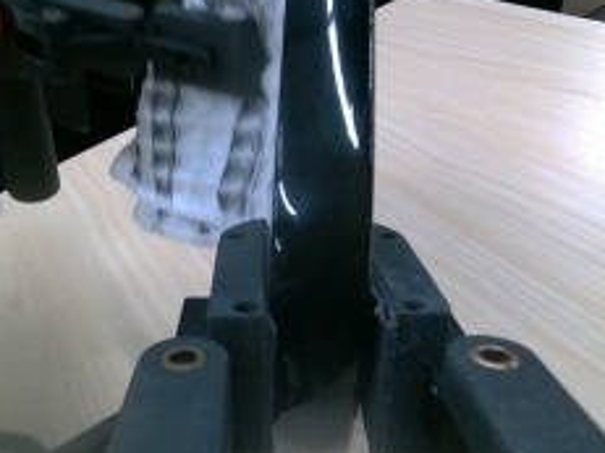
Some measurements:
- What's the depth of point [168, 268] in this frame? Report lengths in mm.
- ~376mm
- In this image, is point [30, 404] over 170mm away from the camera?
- yes
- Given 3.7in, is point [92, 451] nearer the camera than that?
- yes
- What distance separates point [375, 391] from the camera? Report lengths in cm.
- ~8cm
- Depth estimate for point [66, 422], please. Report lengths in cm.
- ~29cm
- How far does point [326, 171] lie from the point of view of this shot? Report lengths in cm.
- ~8cm
